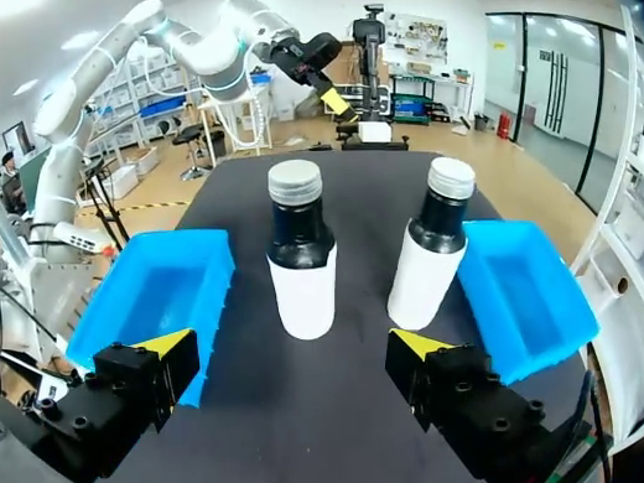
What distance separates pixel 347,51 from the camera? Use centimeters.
309.2 centimeters.

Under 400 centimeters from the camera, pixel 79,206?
Yes.

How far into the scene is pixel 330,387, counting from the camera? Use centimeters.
I'd estimate 24.8 centimeters.

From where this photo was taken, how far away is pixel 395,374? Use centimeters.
Looks like 9.2 centimeters.

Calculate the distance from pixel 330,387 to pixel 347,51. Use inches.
I get 161.7 inches.

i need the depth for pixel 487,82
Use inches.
It's 135.0 inches away.

